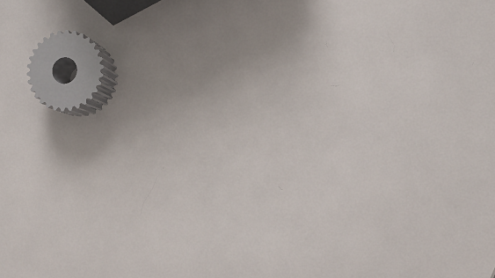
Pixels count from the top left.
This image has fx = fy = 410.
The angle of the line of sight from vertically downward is 9°.
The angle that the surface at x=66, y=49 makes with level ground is 0°.
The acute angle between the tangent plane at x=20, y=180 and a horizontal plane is 0°.
